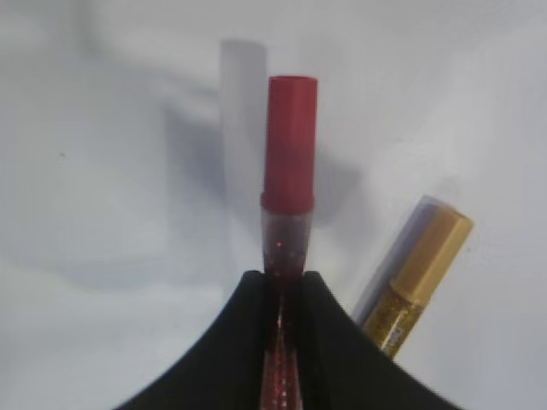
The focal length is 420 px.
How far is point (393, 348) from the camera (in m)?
0.146
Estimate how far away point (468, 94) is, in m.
0.128
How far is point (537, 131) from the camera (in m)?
0.133
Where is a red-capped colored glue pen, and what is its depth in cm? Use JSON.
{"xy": [287, 196], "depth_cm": 10.9}
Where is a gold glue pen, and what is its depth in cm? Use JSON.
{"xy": [396, 313], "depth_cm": 14.2}
